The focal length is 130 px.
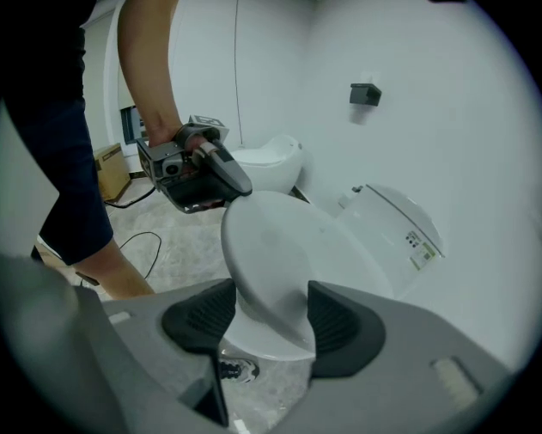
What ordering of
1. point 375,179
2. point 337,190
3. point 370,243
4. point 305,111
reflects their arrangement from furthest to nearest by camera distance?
point 305,111 → point 337,190 → point 375,179 → point 370,243

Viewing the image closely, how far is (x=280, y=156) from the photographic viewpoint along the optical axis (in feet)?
3.479

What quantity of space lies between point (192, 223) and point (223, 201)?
3.068 ft

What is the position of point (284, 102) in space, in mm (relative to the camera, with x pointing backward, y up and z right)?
(-1298, 1424, 169)

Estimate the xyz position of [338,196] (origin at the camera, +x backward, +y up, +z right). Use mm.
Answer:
(-933, 160, 527)

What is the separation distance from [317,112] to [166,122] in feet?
4.443

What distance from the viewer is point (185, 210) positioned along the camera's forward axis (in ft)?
0.573

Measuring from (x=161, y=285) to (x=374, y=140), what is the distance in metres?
1.509

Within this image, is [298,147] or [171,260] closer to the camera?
[171,260]

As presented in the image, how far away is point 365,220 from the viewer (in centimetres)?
42.2

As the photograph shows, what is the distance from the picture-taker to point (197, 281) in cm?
63.2

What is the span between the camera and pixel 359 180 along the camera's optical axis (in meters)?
0.745

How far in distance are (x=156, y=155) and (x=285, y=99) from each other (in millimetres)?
1817

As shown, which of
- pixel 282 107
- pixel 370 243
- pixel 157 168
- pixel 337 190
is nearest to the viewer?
pixel 157 168

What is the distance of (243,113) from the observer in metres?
1.313

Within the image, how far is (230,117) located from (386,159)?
1634 mm

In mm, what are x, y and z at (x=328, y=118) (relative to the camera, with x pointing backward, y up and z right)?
(-899, 850, 494)

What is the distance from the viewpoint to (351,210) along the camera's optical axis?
1.552 ft

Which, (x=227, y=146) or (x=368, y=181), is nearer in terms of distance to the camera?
(x=368, y=181)

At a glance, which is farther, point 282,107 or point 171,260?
point 282,107

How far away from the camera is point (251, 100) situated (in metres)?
1.219

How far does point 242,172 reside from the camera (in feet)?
0.588

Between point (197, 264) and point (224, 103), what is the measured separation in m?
1.688
